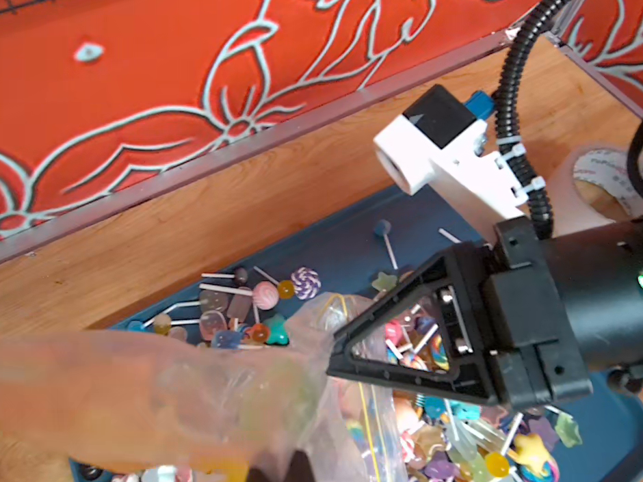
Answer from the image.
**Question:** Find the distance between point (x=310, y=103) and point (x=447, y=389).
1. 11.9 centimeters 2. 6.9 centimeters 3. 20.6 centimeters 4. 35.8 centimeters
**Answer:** 4.

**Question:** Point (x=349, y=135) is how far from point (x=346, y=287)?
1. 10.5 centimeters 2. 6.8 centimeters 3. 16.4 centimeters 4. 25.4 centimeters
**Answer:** 3.

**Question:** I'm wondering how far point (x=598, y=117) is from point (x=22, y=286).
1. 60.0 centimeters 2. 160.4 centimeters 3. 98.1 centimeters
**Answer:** 1.

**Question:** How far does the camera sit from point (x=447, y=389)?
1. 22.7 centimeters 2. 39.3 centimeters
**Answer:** 1.

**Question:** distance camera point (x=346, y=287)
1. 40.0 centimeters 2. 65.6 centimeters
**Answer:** 1.

